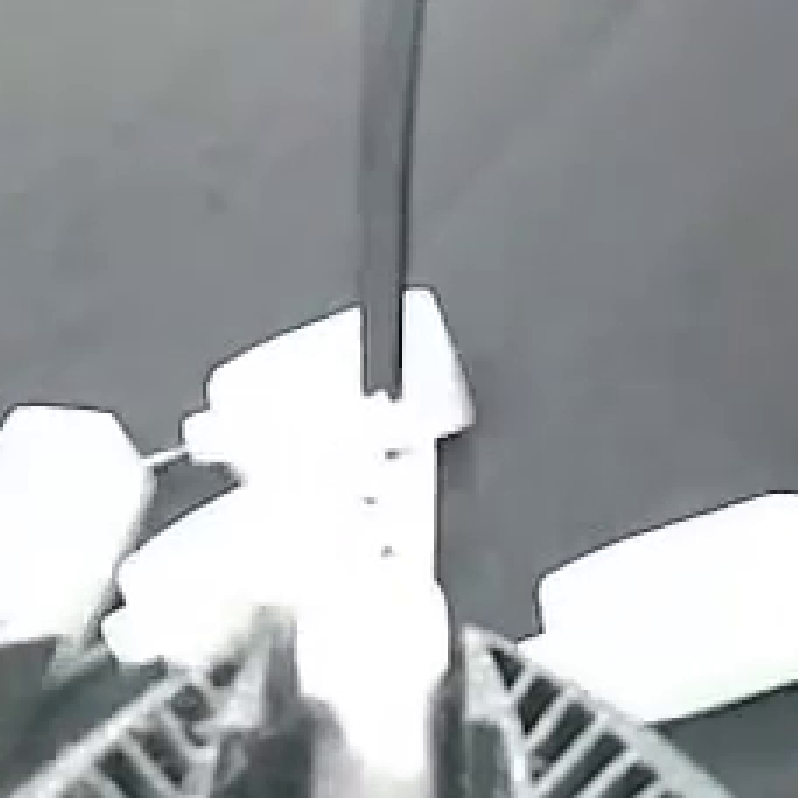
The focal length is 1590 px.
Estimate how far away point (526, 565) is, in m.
0.323
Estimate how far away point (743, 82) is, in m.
0.415
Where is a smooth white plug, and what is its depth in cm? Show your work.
Pixel: (726, 607)
Edge pixels: (662, 530), (717, 704)
Size in pixels = sqrt((717 - 662)^2 + (704 - 530)^2) = 182 px
Physical size ≈ 3.4 cm
Distance from the camera = focal length * physical size / size in pixels = 1590 * 3.4 / 182 = 29.7 cm
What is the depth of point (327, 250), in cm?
40.7
